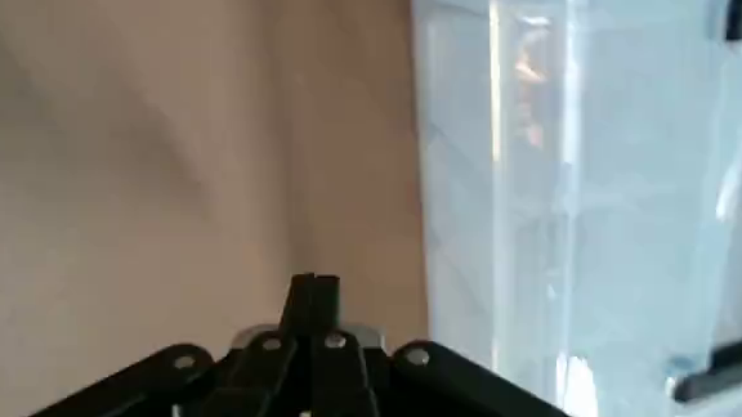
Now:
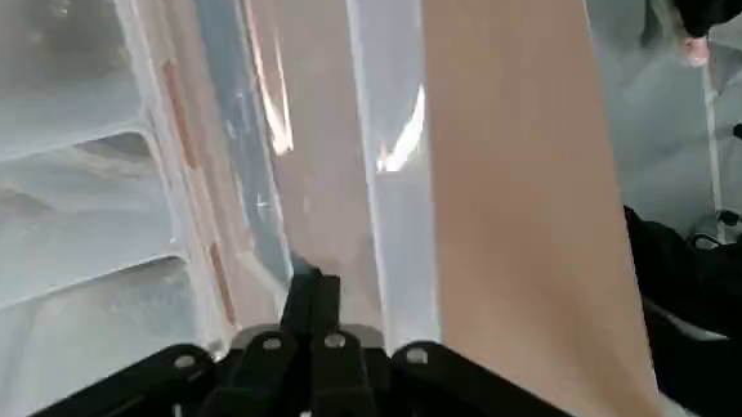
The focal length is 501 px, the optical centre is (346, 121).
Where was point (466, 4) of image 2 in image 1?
out of view
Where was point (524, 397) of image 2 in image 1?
on the gripper
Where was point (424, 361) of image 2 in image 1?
on the gripper
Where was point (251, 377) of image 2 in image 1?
on the gripper
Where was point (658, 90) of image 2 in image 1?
out of view
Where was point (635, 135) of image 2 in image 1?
out of view
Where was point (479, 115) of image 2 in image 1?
out of view
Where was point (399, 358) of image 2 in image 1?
on the gripper
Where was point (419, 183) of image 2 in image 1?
out of view
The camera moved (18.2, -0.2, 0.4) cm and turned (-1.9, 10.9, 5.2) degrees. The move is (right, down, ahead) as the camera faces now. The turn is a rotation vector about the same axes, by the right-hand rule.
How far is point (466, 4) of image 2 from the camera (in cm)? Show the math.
Match in image 1: out of view, so can't triangulate
Depth by eye: about 33.1 cm
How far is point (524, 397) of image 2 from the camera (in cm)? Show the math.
Match in image 1: it moves with the camera, so can't triangulate
Depth by eye: about 8.9 cm
